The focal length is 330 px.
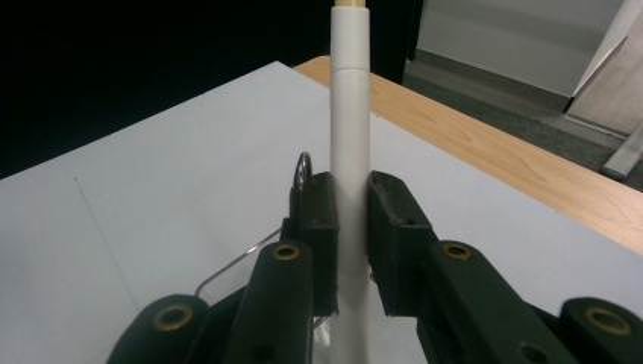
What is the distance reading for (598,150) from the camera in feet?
4.298

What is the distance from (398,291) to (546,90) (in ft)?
5.824

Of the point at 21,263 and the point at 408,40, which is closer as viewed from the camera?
the point at 21,263

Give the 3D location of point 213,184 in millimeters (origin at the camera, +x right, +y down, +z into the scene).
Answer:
(-104, 2, 321)

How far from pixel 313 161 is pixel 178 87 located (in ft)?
1.319

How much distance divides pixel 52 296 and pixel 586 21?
173.4cm

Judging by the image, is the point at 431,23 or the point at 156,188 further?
the point at 431,23

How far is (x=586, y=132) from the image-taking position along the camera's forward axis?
1378mm

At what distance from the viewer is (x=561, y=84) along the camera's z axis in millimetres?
1417

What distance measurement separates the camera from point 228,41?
672 millimetres

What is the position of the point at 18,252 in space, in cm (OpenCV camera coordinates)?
(-25.3, 5.9, 27.5)

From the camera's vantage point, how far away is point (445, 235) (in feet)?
0.872

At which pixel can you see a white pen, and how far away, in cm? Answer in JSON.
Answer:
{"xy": [349, 137], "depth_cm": 9.2}

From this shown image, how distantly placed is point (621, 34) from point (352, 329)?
7.196ft

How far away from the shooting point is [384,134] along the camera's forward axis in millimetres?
361

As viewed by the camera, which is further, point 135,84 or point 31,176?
point 135,84

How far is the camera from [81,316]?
23.4 cm

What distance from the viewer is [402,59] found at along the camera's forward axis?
137.8 centimetres
